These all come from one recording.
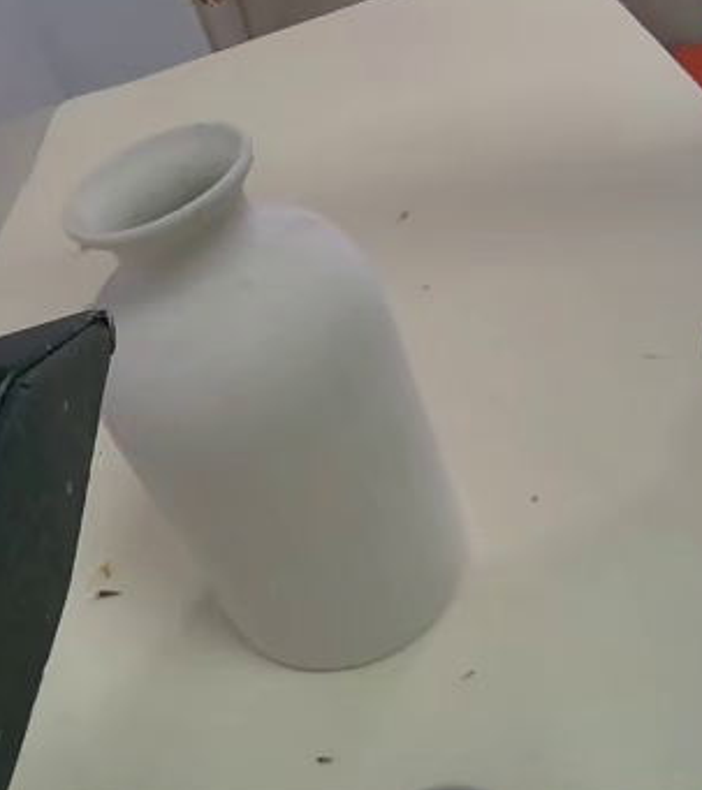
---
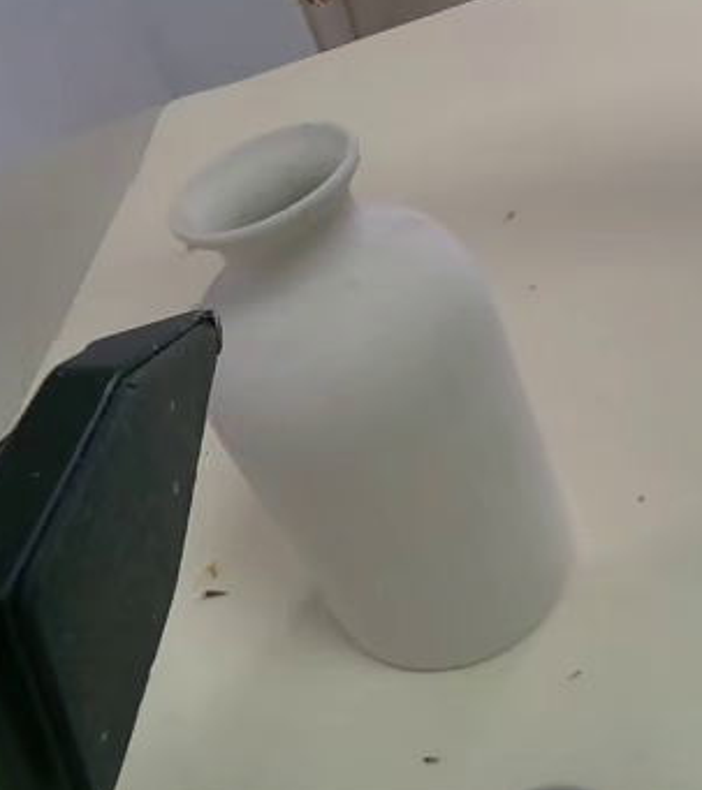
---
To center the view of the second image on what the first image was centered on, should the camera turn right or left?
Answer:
right
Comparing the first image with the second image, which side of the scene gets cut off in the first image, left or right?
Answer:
left
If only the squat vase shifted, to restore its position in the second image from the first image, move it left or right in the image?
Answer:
right
